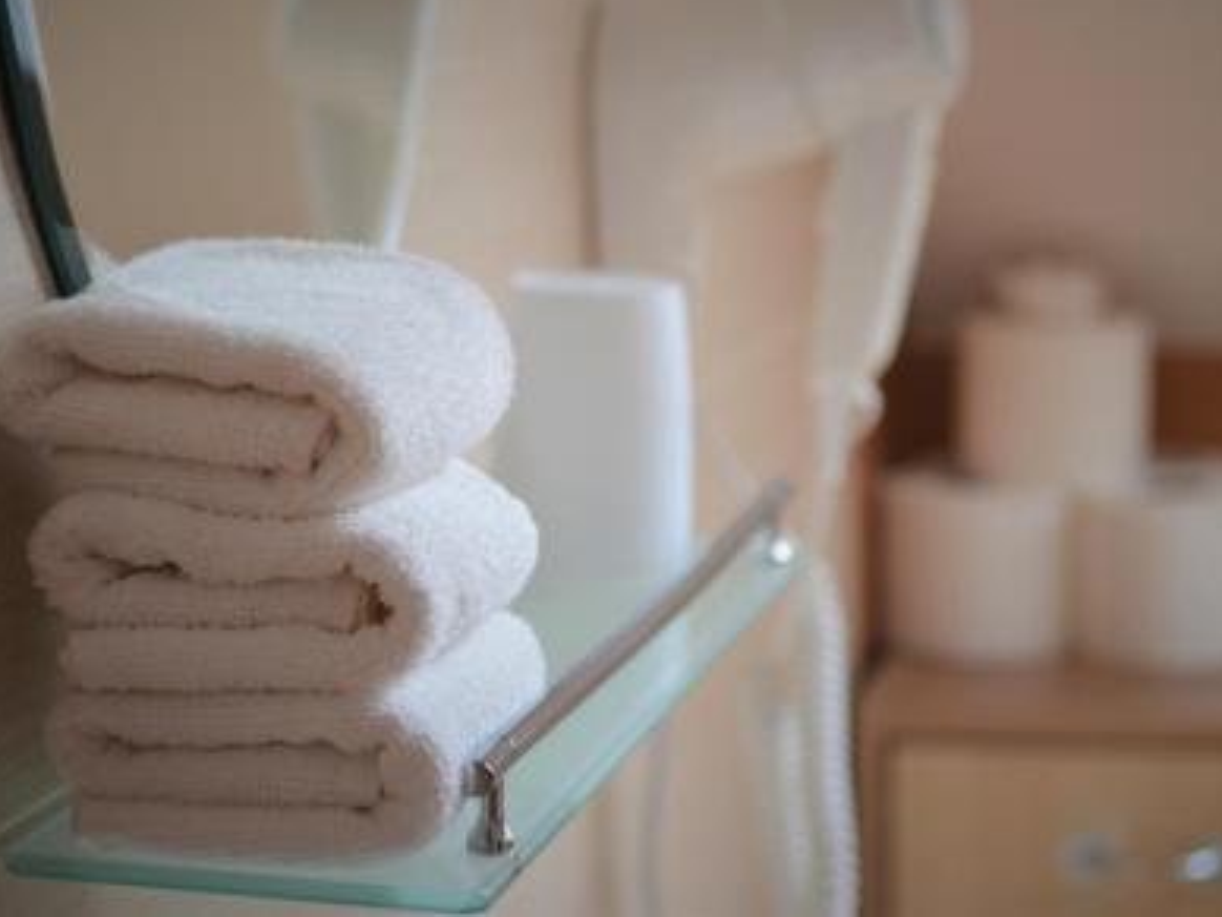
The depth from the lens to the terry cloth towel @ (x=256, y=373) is 35.9in.
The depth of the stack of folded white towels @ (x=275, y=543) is 36.3in.
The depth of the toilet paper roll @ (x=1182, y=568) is 78.8in.
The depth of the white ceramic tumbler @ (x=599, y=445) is 47.3in.
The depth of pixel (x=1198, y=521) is 78.6in.
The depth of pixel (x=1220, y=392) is 88.7in.
